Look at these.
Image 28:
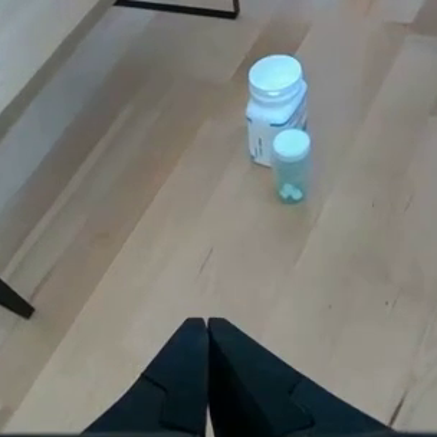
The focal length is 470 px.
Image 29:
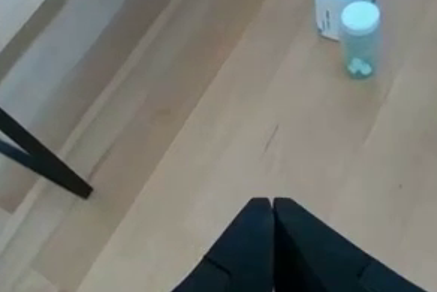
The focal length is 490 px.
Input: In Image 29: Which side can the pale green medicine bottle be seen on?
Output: right
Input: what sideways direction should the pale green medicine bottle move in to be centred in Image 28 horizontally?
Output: left
